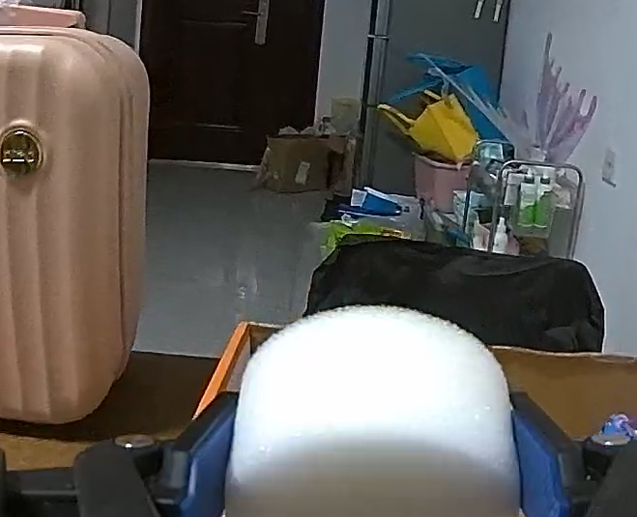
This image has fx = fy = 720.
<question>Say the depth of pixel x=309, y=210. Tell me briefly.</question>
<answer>I'd say 12.8 ft.</answer>
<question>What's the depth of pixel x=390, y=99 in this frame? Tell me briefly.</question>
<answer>9.4 ft or so.</answer>
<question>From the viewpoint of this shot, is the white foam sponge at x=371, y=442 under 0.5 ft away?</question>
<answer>yes</answer>
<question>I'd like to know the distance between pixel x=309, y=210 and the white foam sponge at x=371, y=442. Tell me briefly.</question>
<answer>Estimated: 12.5 ft.</answer>
